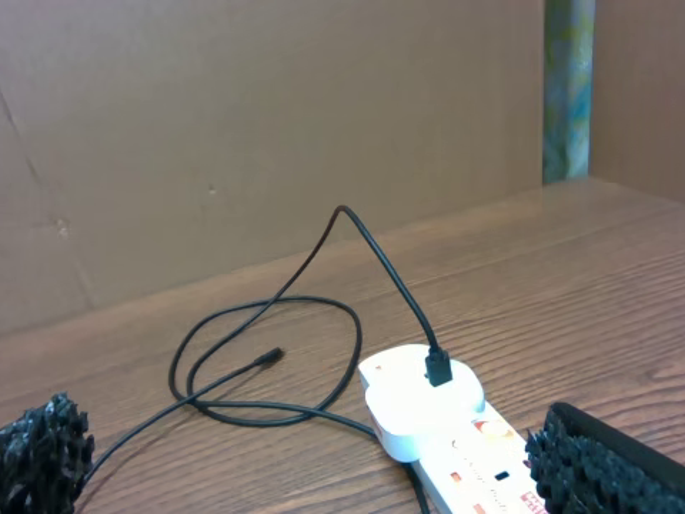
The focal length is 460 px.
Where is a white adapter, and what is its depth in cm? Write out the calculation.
Position in the image: (444, 433)
Opposite edges: (413, 467), (492, 408)
Apparent size = sqrt((492 - 413)^2 + (467 - 408)^2) = 99 px
Real size ≈ 6.2 cm
Distance = focal length * real size / apparent size = 460 * 6.2 / 99 = 28.8 cm
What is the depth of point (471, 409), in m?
0.271
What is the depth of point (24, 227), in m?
0.562
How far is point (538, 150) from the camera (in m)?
0.658
